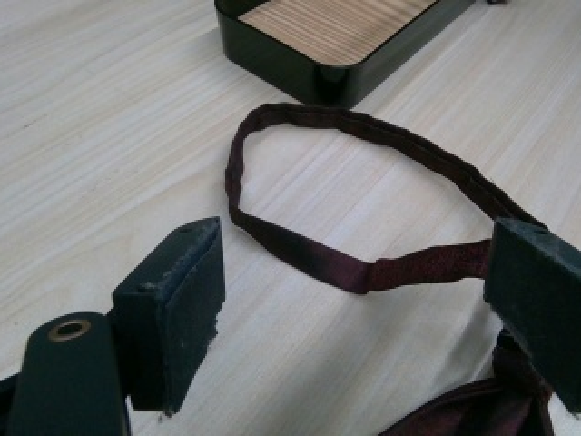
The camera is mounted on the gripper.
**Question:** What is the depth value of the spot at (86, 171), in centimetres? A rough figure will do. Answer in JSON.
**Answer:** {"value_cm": 19}

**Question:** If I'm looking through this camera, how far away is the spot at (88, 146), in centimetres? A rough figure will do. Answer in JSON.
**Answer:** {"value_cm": 20}

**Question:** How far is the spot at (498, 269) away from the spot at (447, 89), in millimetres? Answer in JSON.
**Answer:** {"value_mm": 174}

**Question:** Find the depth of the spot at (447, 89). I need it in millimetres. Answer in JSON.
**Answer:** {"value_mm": 233}

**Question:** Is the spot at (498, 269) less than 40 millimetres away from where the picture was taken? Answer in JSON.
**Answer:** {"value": false}

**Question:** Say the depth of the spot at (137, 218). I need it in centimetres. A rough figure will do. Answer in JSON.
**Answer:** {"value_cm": 18}

